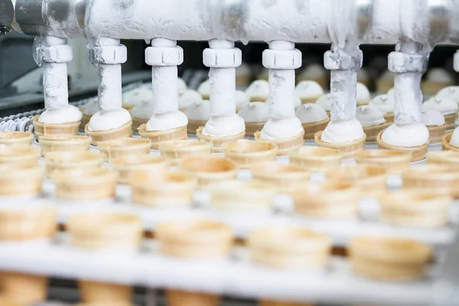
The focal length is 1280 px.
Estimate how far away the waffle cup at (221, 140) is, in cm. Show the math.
Edges: (196, 133), (244, 137)
Actual size ≈ 4.4 cm
Size in the image = √((244 − 196)² + (137 − 133)²) = 48 px
Depth = focal length × actual size / size in the image = 1280 × 4.4 / 48 = 117.3 cm
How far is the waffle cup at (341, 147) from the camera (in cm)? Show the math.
Edges: (314, 141), (365, 144)
Actual size ≈ 4.4 cm
Size in the image = √((365 − 314)² + (144 − 141)²) = 51 px
Depth = focal length × actual size / size in the image = 1280 × 4.4 / 51 = 110.4 cm
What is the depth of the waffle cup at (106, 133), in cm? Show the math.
Edges: (84, 133), (132, 130)
Actual size ≈ 4.4 cm
Size in the image = √((132 − 84)² + (133 − 130)²) = 48 px
Depth = focal length × actual size / size in the image = 1280 × 4.4 / 48 = 117.3 cm
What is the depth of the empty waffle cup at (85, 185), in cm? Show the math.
Edges: (55, 185), (116, 182)
Actual size ≈ 4.6 cm
Size in the image = √((116 − 55)² + (185 − 182)²) = 61 px
Depth = focal length × actual size / size in the image = 1280 × 4.6 / 61 = 96.5 cm
